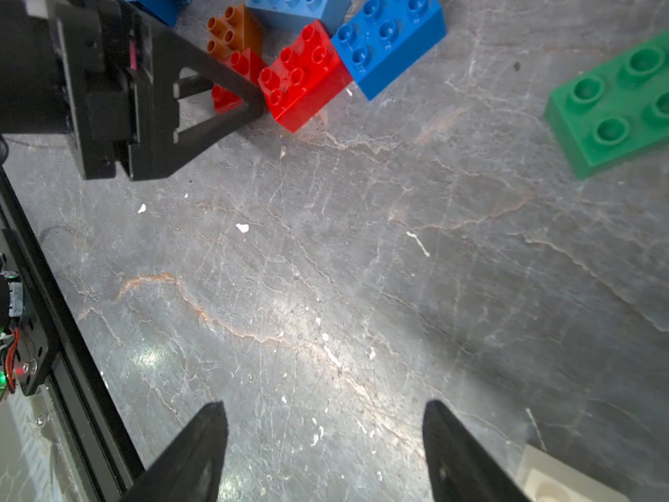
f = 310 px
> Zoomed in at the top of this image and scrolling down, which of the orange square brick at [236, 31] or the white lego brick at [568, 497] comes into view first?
The orange square brick.
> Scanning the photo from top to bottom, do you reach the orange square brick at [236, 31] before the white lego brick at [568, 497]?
Yes.
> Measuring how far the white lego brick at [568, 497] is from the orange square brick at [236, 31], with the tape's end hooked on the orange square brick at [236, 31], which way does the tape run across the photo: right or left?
Right.
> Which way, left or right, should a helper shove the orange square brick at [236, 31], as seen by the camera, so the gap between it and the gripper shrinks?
Right.
